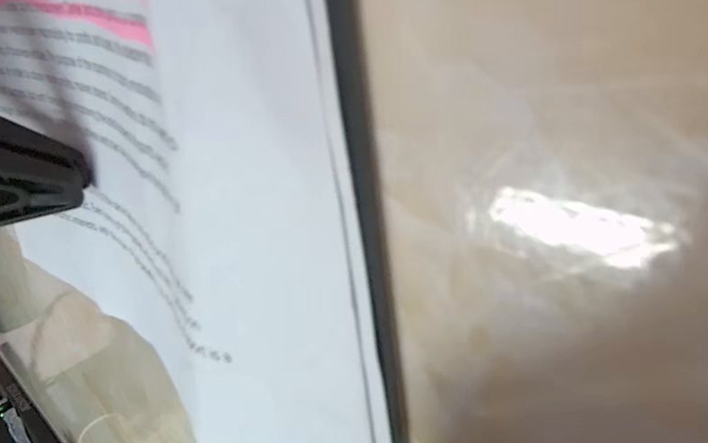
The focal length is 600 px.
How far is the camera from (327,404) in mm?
118

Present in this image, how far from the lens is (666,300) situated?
61 millimetres

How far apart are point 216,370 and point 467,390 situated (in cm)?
7.5

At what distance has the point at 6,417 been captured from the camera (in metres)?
0.501

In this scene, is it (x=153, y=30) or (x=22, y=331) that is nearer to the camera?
(x=153, y=30)

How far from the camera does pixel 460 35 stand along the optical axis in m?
0.066

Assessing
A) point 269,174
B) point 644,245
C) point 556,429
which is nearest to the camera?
point 644,245

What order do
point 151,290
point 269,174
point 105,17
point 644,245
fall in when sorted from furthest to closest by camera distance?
point 151,290
point 105,17
point 269,174
point 644,245

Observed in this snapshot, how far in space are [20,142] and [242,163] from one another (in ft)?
0.310

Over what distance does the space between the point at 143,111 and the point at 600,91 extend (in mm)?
101

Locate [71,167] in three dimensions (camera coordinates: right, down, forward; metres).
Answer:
(-0.078, -0.015, 0.175)

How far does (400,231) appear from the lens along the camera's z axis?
8.9cm

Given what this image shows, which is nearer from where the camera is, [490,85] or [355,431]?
[490,85]

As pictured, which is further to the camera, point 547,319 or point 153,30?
point 153,30

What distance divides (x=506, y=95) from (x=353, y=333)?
51 millimetres

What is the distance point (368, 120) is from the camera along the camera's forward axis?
8.3 centimetres

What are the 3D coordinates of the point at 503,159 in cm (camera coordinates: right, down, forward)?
(1.8, -0.7, 6.9)

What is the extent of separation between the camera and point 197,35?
0.325 ft

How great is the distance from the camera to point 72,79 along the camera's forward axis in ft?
0.536

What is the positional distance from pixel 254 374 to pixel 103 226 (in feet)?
0.259

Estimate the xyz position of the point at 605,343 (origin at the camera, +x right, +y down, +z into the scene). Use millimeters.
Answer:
(29, 13, 69)

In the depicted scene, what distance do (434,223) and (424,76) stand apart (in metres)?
0.020

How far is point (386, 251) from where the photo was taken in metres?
0.093
